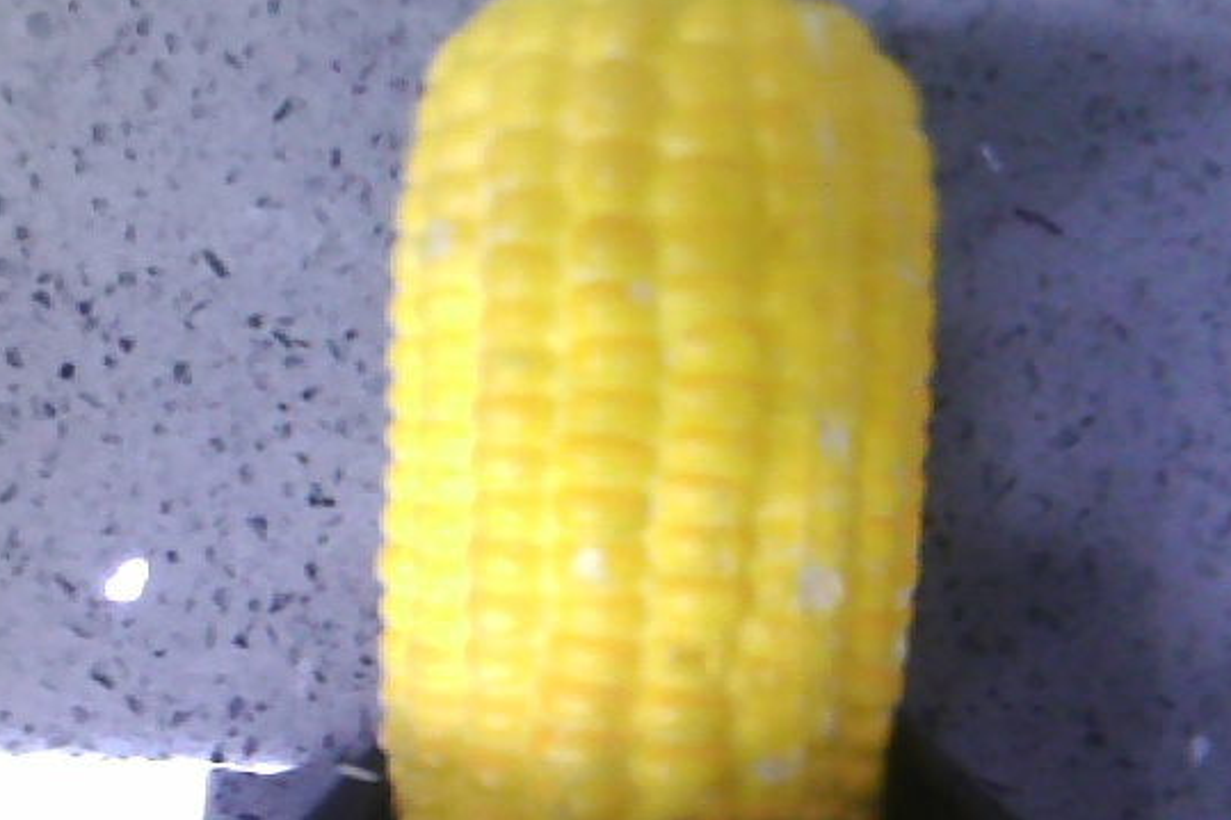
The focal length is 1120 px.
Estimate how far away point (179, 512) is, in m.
0.13
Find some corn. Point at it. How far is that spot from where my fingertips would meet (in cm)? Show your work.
Where the fingertips would meet: pixel (654, 812), depth ≈ 11.7 cm
Corn: pixel (661, 311), depth ≈ 8.5 cm
Forward = object depth - fingertip depth = 8.5 - 11.7 = -3.2 cm
Right of the fingertips ≈ 0.0 cm
Down from the fingertips ≈ -4.6 cm
Distance = sqrt(forward^2 + right^2 + down^2) = sqrt((-3.2)^2 + 0.0^2 + (-4.6)^2) = 5.6 cm
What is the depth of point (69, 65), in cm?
13.2
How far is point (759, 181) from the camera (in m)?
0.09
